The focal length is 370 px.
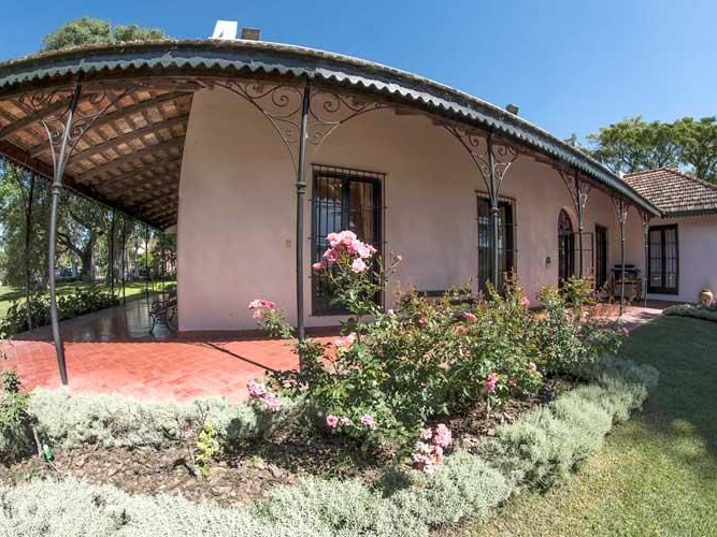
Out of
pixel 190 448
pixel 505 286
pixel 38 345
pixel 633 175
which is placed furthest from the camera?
pixel 633 175

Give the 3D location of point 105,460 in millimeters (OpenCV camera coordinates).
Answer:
(-1686, 1280, 2436)

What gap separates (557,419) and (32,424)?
146 inches

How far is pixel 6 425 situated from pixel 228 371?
186 centimetres

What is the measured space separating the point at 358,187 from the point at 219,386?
4305 mm

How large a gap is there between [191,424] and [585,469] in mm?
2756

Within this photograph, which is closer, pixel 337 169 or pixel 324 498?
pixel 324 498

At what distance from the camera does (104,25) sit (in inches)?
787

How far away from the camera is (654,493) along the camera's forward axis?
2.32m

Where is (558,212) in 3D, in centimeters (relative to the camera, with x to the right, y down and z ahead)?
(543, -154, 1010)

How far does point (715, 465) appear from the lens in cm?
269

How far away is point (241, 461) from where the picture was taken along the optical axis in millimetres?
2416

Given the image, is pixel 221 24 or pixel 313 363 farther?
pixel 221 24

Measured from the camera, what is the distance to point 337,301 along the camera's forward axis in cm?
241

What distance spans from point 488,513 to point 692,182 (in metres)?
16.1

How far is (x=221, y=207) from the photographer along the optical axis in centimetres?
586

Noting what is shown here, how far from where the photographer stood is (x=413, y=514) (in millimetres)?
1904

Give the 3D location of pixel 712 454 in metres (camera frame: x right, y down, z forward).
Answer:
(2.67, 1.41, 2.83)

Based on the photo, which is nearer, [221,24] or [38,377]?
[38,377]

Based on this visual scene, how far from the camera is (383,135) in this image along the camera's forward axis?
22.2 ft

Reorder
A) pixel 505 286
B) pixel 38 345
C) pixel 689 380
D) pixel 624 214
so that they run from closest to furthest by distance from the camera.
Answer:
1. pixel 505 286
2. pixel 689 380
3. pixel 38 345
4. pixel 624 214

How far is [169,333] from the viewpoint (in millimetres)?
6122

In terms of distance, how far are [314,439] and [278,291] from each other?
11.9 feet
